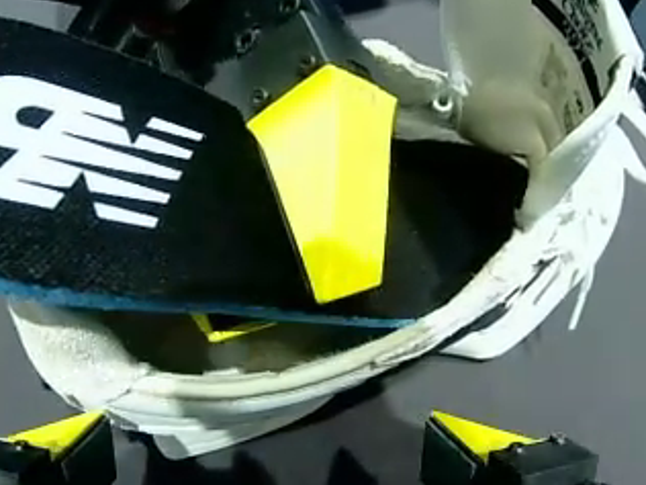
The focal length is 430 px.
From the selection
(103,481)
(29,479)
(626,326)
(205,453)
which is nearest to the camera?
(29,479)

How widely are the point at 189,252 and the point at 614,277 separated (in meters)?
0.268

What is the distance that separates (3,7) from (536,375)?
0.527 meters

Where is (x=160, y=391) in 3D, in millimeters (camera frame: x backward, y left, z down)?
(-93, 38, 35)

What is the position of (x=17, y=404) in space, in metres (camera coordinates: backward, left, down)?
(-0.160, 0.147, 0.077)

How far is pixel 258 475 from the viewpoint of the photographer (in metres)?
0.165

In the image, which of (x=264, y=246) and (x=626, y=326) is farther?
(x=626, y=326)

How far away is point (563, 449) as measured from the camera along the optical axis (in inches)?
2.76

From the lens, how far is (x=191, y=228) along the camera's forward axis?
0.211 feet

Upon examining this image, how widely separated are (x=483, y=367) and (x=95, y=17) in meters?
0.215

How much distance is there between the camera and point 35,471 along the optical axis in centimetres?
5.9

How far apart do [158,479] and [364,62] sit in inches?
6.96

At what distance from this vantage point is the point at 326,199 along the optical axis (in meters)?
0.073

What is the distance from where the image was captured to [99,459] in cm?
8.7

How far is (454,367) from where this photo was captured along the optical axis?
196 millimetres

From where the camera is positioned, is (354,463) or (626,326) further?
(626,326)

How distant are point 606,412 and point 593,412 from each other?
1.0cm

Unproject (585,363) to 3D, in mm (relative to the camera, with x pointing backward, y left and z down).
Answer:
(-204, -149, 65)

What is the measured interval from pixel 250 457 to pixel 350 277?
131 millimetres

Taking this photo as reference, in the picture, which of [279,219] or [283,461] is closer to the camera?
[279,219]

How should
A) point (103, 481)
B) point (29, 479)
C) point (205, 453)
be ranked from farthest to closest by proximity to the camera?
point (205, 453), point (103, 481), point (29, 479)

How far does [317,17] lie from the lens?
7.5 centimetres

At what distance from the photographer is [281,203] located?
0.254 feet
